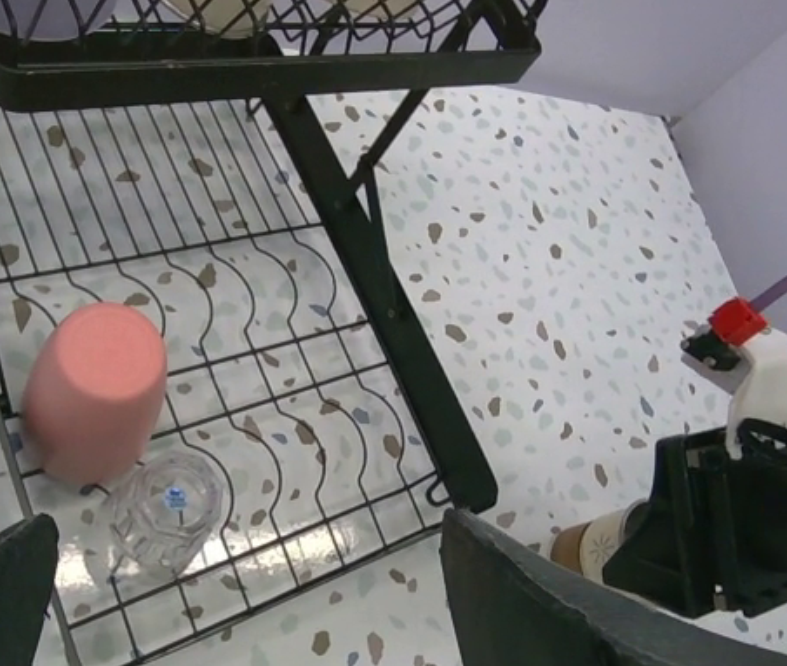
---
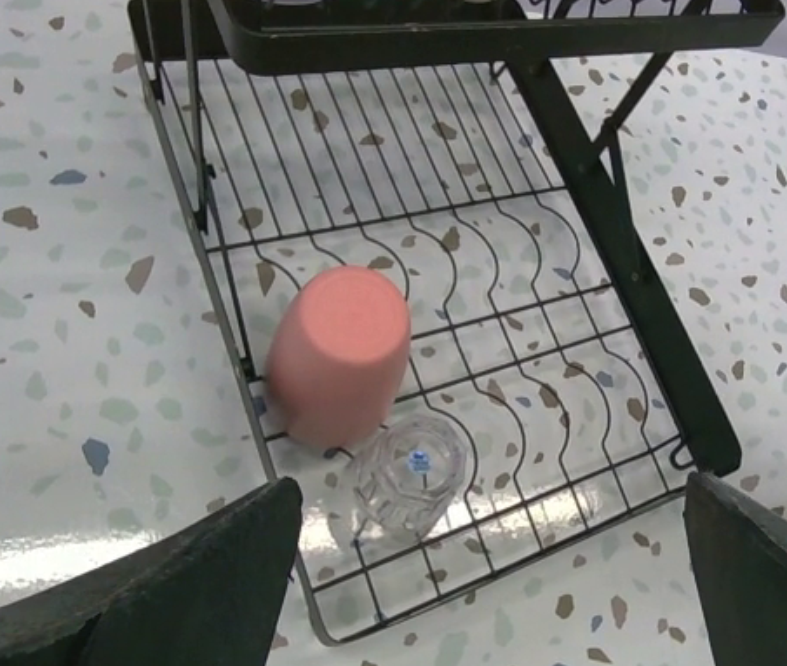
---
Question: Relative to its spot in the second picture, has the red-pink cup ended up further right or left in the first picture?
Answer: Left.

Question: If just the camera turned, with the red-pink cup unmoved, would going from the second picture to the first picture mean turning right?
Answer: Yes.

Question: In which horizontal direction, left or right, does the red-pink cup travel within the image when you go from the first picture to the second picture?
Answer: Right.

